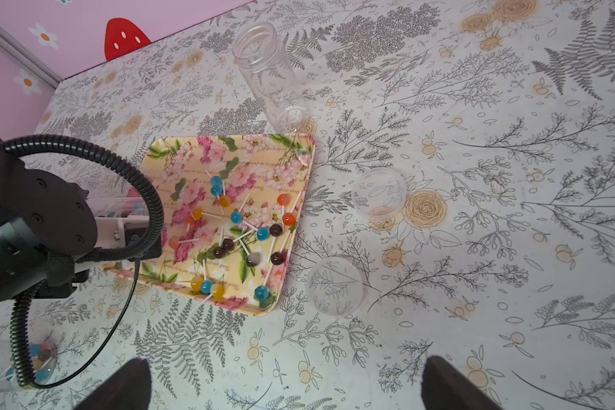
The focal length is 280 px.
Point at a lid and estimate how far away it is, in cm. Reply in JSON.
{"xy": [334, 285], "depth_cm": 28.6}
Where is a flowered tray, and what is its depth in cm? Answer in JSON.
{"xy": [262, 164], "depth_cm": 38.1}
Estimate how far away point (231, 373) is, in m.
0.290
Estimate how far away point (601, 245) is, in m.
0.222
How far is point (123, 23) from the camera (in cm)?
67.3
